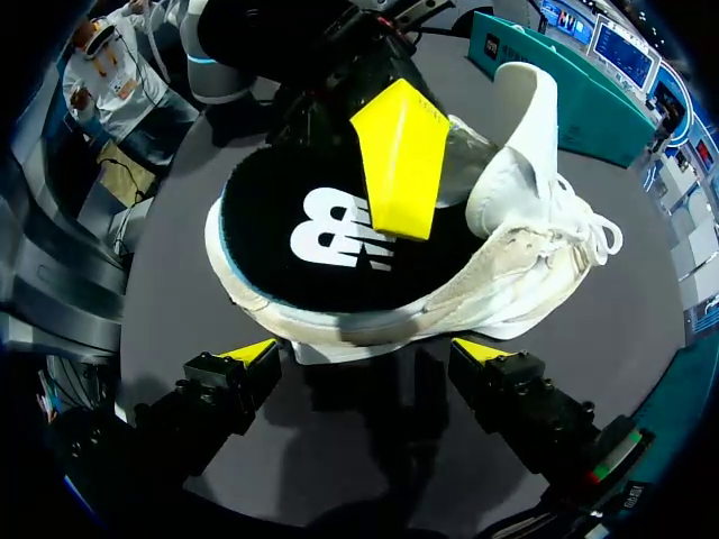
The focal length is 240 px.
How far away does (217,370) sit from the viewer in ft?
0.205

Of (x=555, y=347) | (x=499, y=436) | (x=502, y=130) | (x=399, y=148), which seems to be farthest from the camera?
(x=502, y=130)

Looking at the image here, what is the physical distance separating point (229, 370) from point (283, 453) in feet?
0.452

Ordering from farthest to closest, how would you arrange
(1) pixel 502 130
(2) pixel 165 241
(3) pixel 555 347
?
(1) pixel 502 130, (2) pixel 165 241, (3) pixel 555 347

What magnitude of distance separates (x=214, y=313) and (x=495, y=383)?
21.8 cm

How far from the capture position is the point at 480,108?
11.07 inches

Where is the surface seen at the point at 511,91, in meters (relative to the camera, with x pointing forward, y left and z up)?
(0.315, -0.291, 0.330)

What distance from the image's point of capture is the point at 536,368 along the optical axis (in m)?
0.065

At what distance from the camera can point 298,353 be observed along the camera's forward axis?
155 millimetres

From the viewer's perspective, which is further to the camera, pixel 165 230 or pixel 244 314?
pixel 165 230

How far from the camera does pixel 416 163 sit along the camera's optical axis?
0.062 metres

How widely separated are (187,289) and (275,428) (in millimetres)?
160

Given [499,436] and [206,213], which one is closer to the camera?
[499,436]

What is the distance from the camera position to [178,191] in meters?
0.251

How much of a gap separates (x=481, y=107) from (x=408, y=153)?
34.7cm

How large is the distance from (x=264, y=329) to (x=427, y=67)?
50.9cm

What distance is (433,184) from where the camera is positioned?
0.217 ft

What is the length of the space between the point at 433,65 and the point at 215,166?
445mm

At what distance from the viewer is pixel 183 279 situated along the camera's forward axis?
7.79 inches

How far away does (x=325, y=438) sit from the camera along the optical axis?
140 mm

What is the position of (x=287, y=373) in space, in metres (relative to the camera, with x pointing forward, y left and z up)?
(0.162, 0.060, -0.089)

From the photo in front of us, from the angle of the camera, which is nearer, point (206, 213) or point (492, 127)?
point (206, 213)

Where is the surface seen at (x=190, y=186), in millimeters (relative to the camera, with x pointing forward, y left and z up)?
(250, 237, 98)
